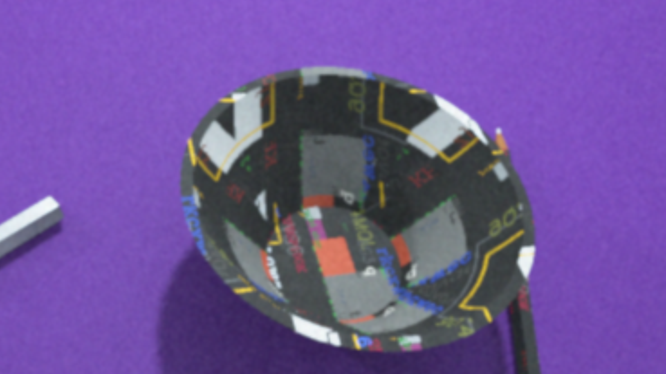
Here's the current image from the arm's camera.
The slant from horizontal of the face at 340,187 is 52 deg.
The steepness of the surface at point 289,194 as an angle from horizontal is 52 deg.
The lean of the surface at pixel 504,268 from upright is 30 deg.
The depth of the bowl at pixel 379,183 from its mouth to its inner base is 3.5 cm.
